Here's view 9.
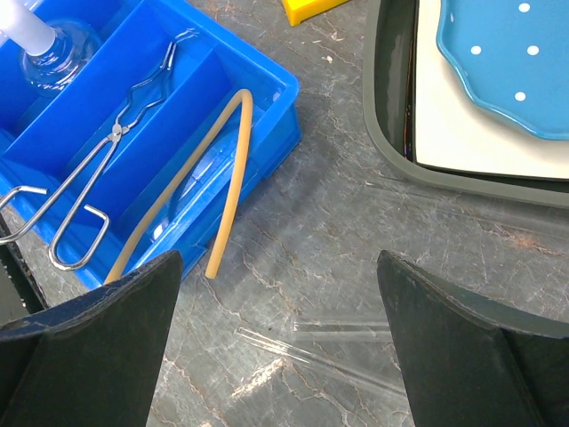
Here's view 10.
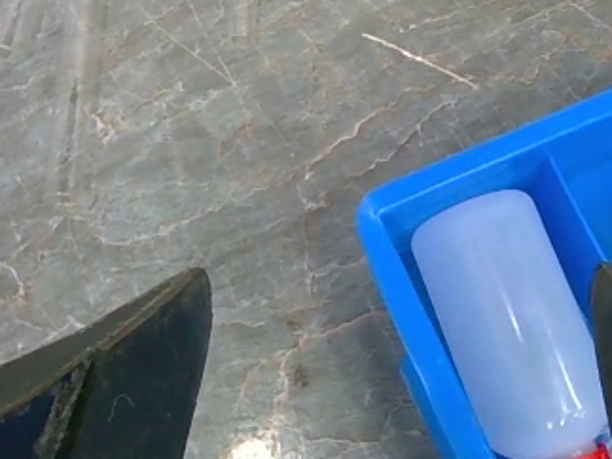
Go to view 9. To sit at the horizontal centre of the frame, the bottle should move right.
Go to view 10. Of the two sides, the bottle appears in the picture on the right.
